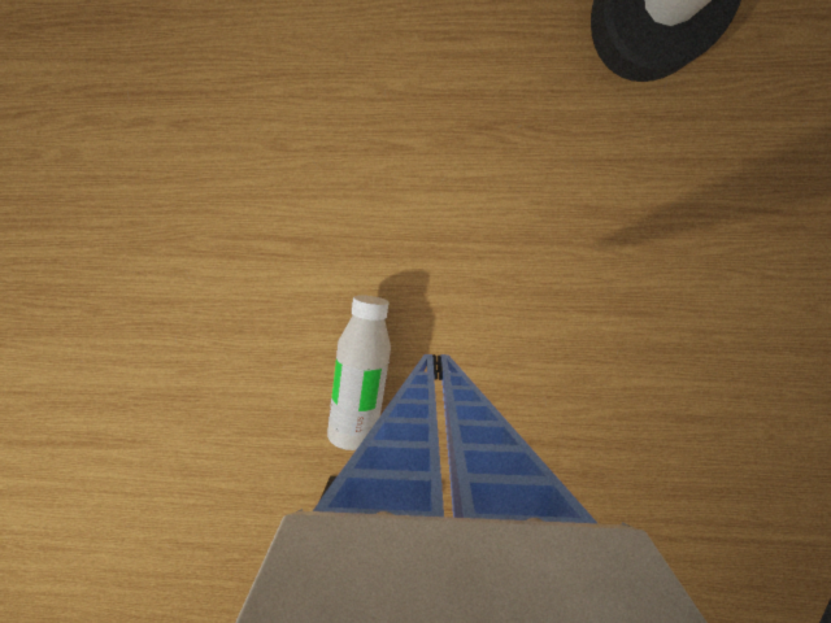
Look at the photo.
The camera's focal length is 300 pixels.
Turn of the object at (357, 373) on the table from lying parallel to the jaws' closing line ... 81°
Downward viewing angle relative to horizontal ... 76°
